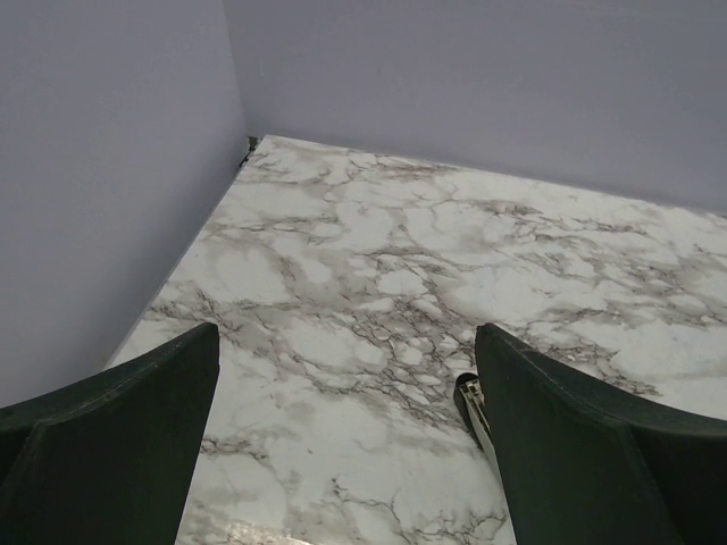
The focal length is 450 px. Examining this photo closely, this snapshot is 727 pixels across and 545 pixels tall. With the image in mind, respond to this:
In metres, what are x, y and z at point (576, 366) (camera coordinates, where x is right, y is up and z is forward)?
(0.221, -0.093, 0.465)

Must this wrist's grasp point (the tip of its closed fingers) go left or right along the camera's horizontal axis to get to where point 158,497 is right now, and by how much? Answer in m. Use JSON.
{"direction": "left", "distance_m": 0.042}

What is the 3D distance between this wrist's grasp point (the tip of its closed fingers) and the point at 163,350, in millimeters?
58

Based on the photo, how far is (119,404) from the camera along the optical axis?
8.7 centimetres

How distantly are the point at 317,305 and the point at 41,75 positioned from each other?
1.041ft

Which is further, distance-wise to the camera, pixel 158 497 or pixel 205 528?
pixel 205 528

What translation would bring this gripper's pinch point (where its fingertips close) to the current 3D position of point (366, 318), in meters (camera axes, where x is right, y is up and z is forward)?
(0.006, -0.026, 0.344)

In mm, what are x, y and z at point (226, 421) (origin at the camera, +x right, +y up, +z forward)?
(-130, -134, 411)

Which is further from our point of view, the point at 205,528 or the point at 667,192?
the point at 667,192

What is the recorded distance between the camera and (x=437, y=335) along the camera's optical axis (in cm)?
48.3

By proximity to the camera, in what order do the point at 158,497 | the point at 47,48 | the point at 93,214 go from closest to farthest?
the point at 158,497
the point at 47,48
the point at 93,214

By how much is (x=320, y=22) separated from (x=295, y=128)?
0.169 metres

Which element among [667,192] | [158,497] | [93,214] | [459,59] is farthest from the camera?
[667,192]

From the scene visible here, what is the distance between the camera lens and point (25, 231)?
0.357m

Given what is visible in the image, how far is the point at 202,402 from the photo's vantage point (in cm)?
13.1

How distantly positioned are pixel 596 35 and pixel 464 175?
0.236 meters

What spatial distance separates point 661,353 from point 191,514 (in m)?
0.493

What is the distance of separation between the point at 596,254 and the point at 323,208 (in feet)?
1.200

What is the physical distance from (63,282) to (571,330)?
519 mm

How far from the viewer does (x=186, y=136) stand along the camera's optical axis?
0.561 meters

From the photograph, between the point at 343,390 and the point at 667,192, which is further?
the point at 667,192

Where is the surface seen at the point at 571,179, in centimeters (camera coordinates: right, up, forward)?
(31.0, 14.8, 66.7)

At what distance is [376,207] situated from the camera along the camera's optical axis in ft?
2.016

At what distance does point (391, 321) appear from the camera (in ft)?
1.612

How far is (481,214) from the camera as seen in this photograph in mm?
616

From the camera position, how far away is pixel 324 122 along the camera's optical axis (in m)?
0.689

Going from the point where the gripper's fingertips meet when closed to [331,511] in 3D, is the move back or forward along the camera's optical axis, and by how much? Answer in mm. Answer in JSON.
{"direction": "forward", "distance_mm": 217}
